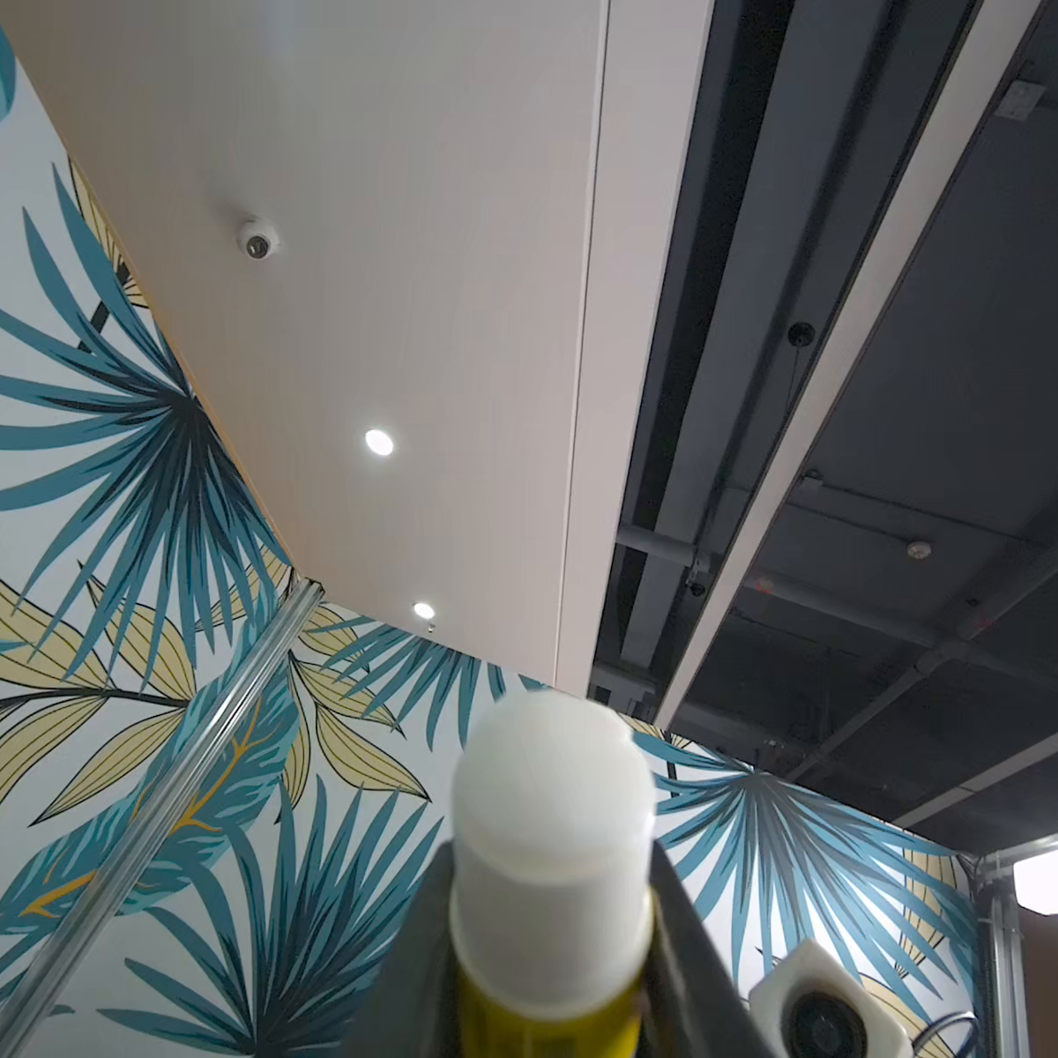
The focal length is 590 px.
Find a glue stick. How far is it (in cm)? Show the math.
Position in the image: (540, 824)
Endpoints: (454, 872), (647, 876)
Span in the image = √((647 - 454)² + (876 - 872)²) = 193 px
Actual span ≈ 2.1 cm
Depth = focal length × actual span / span in the image = 590 × 2.1 / 193 = 6.4 cm
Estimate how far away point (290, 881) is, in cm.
73.9
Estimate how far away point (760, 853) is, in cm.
77.4
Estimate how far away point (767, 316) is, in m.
2.22
